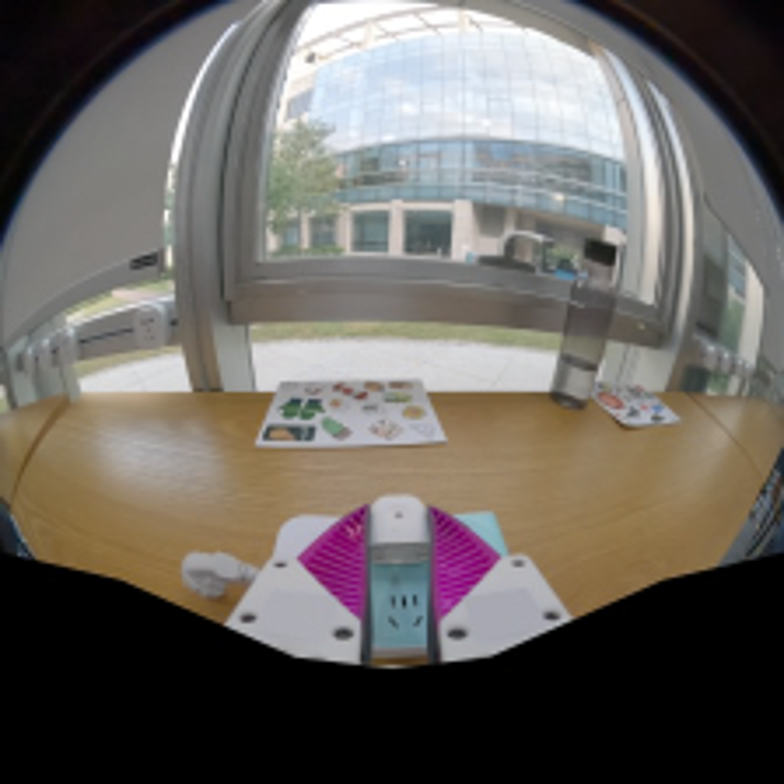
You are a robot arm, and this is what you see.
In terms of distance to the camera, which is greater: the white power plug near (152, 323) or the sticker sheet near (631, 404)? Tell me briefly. I'd go with the sticker sheet.
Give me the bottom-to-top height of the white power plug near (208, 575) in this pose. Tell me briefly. It stands 1.6 inches high.
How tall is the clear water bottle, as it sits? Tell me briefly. It stands 9.3 inches high.
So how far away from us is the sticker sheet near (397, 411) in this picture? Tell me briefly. It's about 15.1 inches away.
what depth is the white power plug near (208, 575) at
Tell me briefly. It's 5.4 inches away.
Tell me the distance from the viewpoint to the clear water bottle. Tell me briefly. Estimated at 13.2 inches.
